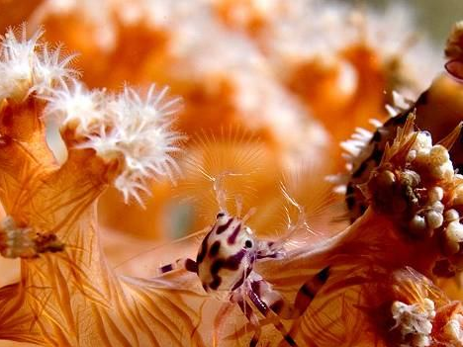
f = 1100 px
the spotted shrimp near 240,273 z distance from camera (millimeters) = 77
